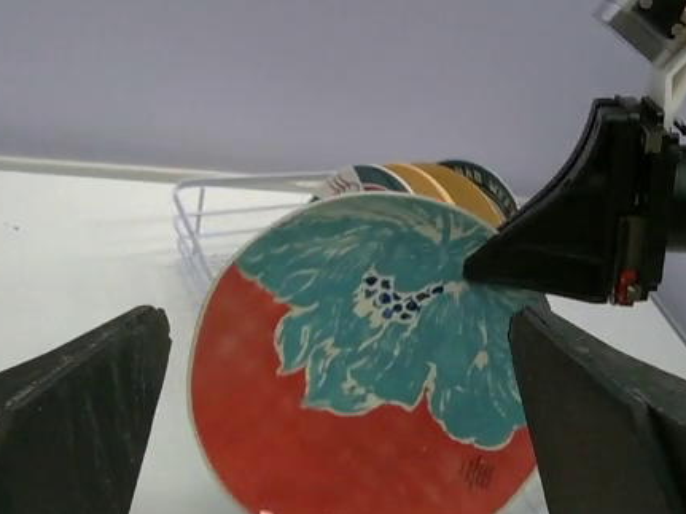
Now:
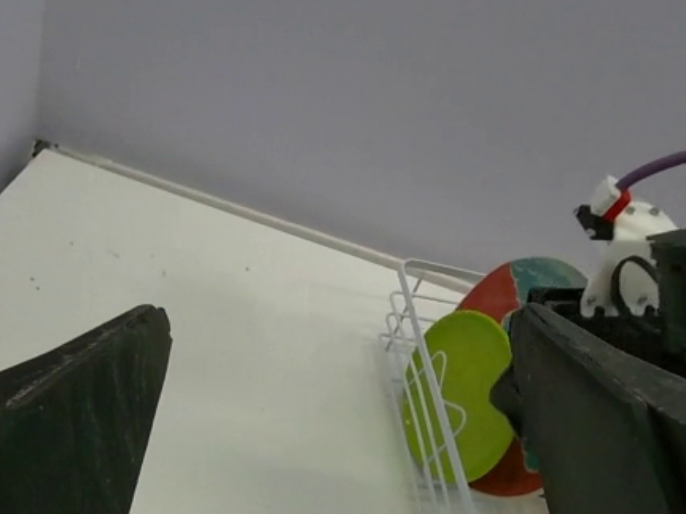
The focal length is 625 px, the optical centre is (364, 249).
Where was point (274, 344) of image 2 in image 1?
[64, 302]
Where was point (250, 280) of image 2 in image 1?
[21, 240]
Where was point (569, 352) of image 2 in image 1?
on the gripper
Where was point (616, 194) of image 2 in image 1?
moved
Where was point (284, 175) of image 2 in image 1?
[29, 111]
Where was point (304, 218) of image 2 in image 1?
[72, 151]
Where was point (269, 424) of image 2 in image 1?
hidden
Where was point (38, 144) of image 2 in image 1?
out of view
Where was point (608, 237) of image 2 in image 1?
moved
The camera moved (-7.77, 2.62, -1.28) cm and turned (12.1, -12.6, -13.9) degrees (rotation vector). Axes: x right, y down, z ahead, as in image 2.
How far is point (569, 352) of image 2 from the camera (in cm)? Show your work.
In image 1: it moves with the camera, so can't triangulate
Estimated depth ≈ 11.2 cm
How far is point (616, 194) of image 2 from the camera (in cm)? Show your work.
In image 1: it moved, so can't triangulate
Estimated depth ≈ 36.0 cm
